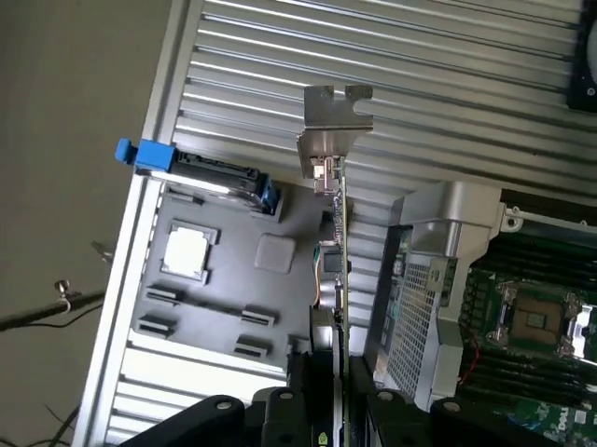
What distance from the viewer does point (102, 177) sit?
1.283 meters

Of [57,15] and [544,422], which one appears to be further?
[57,15]

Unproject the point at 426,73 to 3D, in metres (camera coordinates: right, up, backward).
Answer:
(0.155, 0.186, -0.438)

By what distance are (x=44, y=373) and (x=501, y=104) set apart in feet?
4.997

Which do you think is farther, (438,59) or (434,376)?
(438,59)

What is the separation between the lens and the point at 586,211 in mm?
261

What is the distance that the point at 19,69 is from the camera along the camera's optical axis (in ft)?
4.321

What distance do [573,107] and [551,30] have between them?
0.098m

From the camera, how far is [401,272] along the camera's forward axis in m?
0.384

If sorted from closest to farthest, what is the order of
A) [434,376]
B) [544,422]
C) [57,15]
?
[434,376]
[544,422]
[57,15]

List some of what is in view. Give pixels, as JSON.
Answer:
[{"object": "bracket", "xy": [335, 121]}]

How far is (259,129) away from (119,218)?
1.010m

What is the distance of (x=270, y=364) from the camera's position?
417 millimetres

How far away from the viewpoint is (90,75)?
1.307 meters

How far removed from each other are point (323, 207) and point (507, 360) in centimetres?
26.7

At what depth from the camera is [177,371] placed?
0.425 m

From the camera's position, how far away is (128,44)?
1.307 metres

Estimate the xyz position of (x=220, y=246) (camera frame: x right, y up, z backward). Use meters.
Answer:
(-0.089, -0.021, -0.424)
